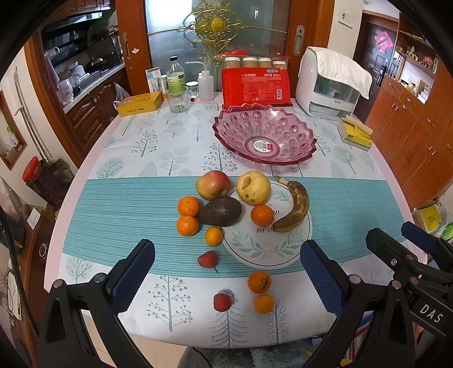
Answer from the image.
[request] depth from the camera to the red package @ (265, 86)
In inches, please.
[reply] 21.7 in
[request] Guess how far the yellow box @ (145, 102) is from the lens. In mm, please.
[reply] 574 mm
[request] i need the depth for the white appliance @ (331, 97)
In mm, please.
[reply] 511 mm
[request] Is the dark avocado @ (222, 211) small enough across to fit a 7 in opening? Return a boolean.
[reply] true
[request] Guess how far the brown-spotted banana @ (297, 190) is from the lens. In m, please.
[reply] 0.362 m
